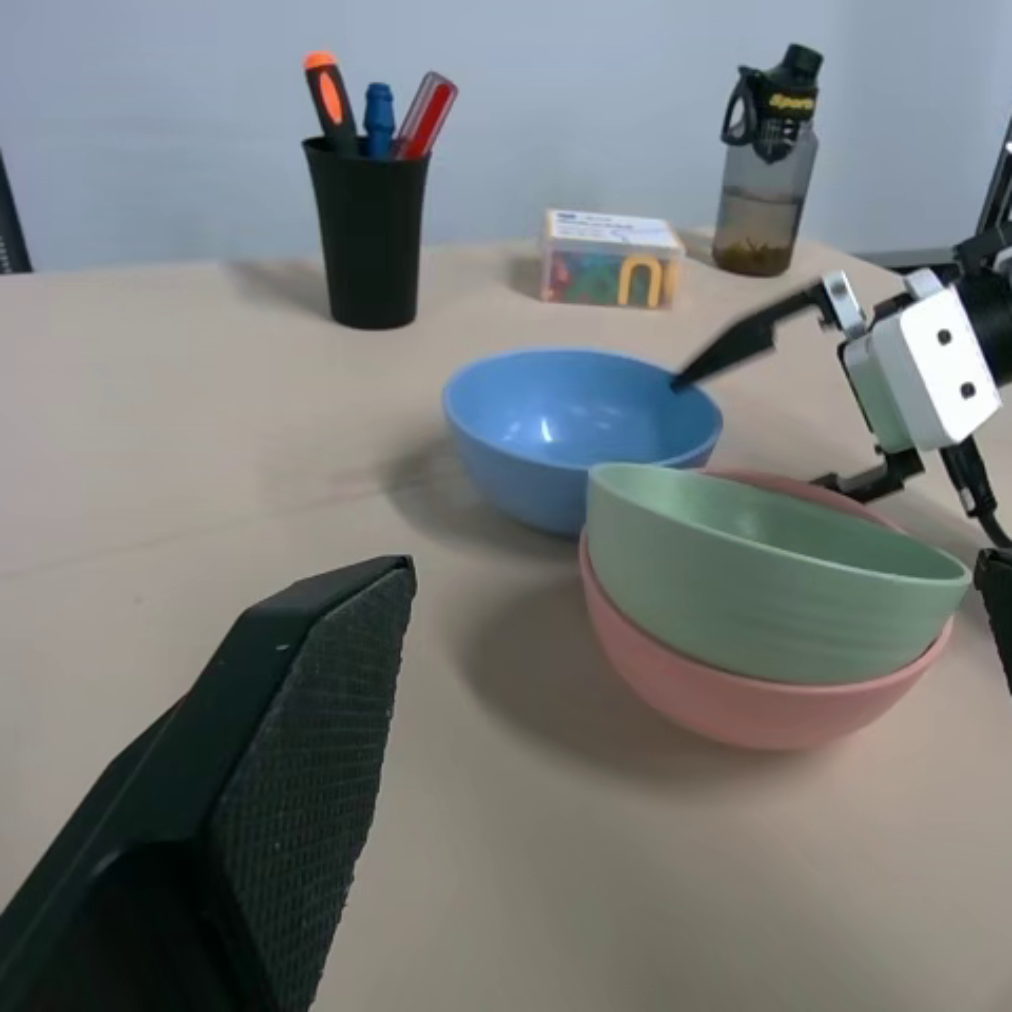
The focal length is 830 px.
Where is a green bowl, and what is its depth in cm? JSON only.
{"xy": [764, 585], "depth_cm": 23.4}
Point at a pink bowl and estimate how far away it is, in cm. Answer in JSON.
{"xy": [741, 711], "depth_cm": 25.7}
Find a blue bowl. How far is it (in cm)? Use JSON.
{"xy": [534, 416], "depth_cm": 44.9}
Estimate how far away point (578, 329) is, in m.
0.646
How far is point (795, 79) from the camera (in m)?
0.729
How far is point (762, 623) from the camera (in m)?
0.241
